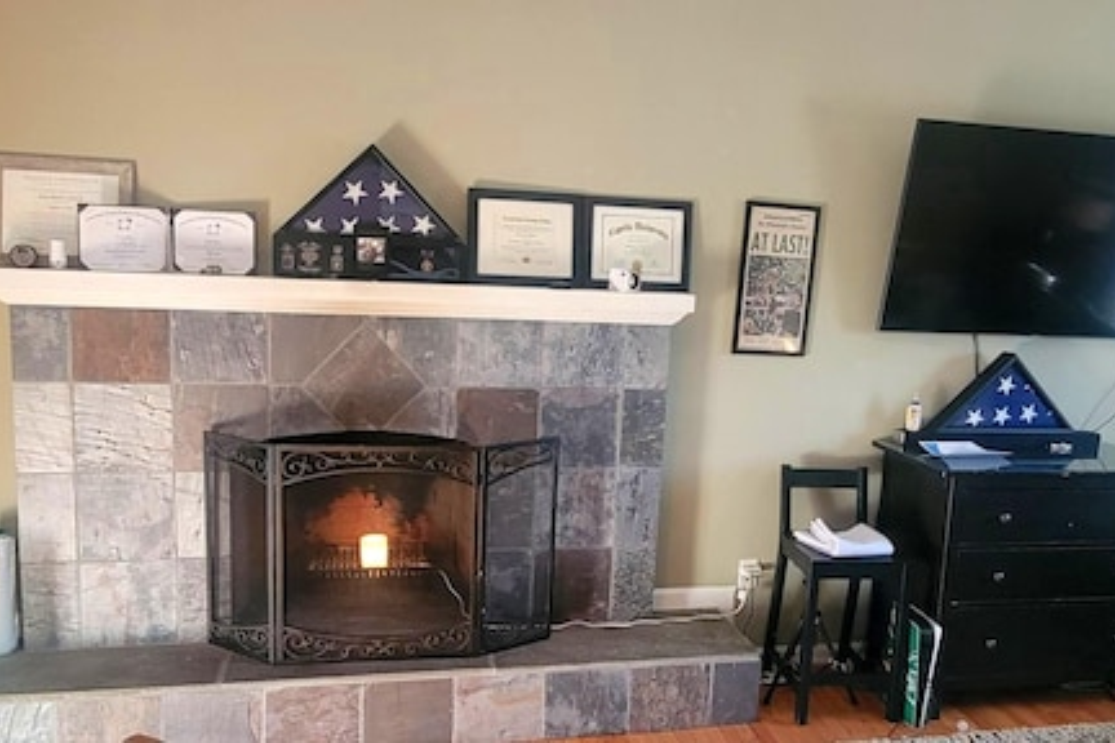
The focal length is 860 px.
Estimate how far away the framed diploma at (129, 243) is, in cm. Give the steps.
Opposite edges: (78, 238), (170, 238)
Physical size: about 26.6 cm
Apparent size = 170 - 78 = 92 px
Depth = focal length * physical size / apparent size = 860 * 26.6 / 92 = 248.7 cm
